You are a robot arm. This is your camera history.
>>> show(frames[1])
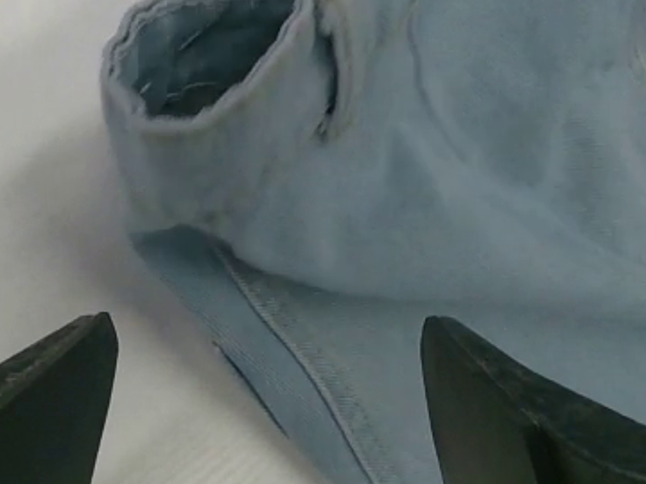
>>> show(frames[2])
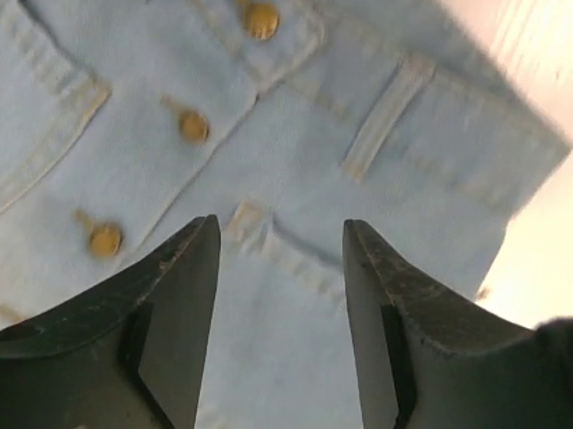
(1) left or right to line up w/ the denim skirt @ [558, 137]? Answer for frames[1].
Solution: Right.
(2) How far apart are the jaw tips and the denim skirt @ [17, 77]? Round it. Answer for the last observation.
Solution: Around 7 inches.
